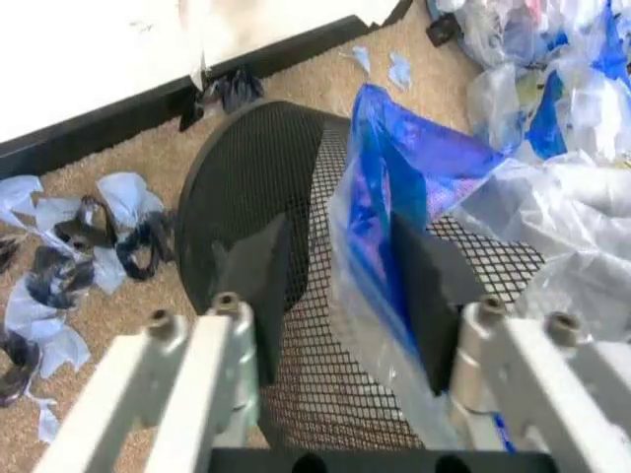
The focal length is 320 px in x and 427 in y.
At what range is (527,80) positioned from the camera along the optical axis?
2.294ft

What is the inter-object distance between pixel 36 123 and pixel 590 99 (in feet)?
2.744

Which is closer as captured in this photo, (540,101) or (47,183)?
(47,183)

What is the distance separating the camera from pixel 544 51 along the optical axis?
0.702 m

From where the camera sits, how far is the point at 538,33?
2.328 feet

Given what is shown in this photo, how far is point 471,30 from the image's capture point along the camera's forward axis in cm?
76.8

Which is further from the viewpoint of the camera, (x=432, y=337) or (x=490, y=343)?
(x=432, y=337)

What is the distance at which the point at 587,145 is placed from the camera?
0.603 m

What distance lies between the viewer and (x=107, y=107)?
365mm

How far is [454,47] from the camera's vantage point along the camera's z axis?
2.672ft

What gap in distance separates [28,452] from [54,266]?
135 mm

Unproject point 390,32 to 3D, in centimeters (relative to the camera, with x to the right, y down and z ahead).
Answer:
(17.2, -34.6, 72.1)

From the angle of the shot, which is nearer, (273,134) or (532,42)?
(273,134)

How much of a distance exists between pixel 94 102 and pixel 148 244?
13.0 centimetres

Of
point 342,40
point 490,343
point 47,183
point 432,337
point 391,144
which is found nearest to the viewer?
point 490,343

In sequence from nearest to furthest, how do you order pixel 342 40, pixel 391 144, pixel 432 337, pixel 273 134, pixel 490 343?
pixel 490 343 < pixel 432 337 < pixel 391 144 < pixel 273 134 < pixel 342 40

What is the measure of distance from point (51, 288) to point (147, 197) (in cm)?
12.2

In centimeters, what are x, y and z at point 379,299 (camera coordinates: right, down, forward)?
(2.5, 1.8, 12.5)

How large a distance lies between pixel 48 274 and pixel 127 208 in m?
0.093

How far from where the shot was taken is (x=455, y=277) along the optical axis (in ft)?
0.316

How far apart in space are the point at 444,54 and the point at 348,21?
0.323 metres

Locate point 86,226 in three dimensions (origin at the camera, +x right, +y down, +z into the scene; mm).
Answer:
(-258, -9, 360)

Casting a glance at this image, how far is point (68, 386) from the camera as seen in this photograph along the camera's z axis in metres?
0.323
